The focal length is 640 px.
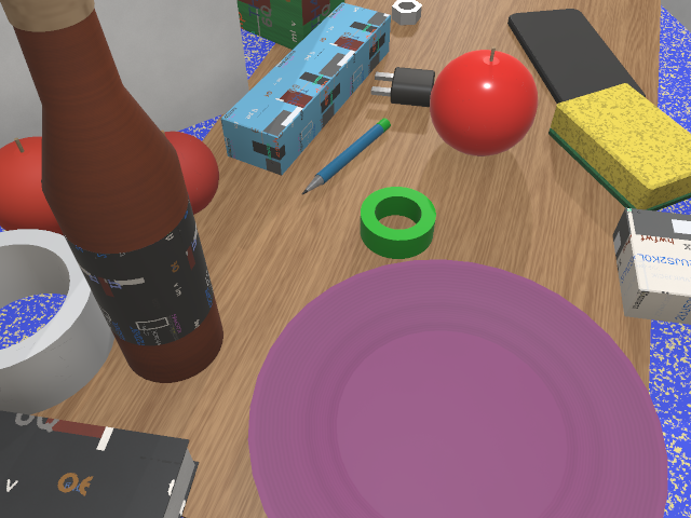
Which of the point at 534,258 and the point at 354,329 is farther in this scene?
the point at 534,258

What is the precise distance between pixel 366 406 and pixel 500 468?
78 mm

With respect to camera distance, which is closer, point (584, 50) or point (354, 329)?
point (354, 329)

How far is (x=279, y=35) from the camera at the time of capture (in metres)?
0.60

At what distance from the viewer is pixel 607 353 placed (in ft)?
1.20

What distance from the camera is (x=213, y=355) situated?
1.245ft

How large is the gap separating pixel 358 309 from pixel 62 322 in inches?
6.59

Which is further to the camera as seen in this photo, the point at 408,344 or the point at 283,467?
the point at 408,344

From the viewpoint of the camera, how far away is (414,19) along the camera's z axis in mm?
627

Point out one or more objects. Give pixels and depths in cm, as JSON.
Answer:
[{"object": "phone", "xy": [568, 53], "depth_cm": 58.3}, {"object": "box", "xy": [306, 89], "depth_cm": 49.7}, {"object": "charger", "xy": [407, 86], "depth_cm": 53.1}, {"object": "bottle", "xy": [118, 194], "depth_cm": 26.5}]

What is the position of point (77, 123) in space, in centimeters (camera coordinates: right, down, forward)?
(-10.4, -5.2, 24.7)

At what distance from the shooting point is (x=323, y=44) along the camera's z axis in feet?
1.77

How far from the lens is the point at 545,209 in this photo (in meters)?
0.46

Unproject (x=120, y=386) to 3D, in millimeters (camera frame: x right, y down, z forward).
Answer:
(-131, 74, 371)

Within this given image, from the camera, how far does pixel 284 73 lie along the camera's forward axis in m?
0.51

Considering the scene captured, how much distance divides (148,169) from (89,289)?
0.12 metres

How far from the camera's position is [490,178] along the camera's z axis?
1.595 ft

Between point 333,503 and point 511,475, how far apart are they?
0.09 metres
